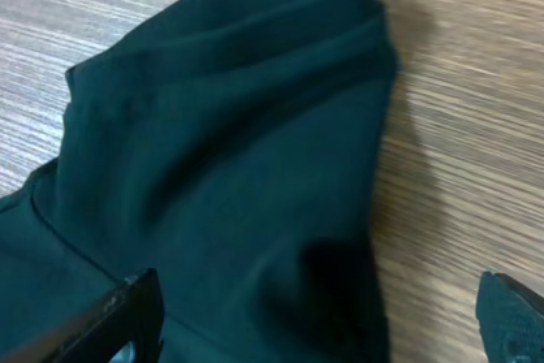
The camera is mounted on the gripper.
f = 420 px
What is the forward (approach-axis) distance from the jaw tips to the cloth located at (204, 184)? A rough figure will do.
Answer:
Estimated 0.07 m.
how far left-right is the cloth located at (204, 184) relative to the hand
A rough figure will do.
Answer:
Looks like 0.05 m to the left.
